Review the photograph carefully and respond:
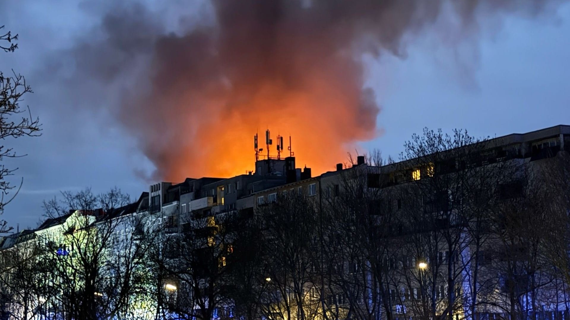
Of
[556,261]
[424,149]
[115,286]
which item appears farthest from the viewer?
[424,149]

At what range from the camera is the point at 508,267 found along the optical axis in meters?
66.0

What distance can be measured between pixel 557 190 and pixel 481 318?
1553 centimetres

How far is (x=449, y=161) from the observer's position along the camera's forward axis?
247ft

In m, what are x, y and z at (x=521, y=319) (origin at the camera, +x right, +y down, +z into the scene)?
(16.32, 11.05, 59.88)

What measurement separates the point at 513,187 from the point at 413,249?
10.1m

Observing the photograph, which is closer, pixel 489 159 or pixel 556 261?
pixel 556 261

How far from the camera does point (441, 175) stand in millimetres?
74250

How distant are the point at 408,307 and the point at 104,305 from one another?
86.9 feet

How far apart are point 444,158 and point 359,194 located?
8.57m

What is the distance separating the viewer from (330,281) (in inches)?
3004

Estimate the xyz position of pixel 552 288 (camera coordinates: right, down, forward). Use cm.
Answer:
(2097, 1010, 6806)

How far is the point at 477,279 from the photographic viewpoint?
3056 inches

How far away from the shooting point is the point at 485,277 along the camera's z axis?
255 feet

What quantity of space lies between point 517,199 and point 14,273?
4472cm

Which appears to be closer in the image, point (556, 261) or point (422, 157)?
point (556, 261)

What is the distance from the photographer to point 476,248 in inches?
3123

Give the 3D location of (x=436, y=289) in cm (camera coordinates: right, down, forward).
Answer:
(1332, 1137, 7612)

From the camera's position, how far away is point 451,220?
7562 cm

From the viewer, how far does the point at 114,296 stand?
233 ft

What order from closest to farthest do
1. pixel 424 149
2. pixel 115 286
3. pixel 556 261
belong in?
pixel 556 261 < pixel 115 286 < pixel 424 149

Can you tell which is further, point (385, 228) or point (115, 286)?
point (385, 228)

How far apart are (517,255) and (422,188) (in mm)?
11555
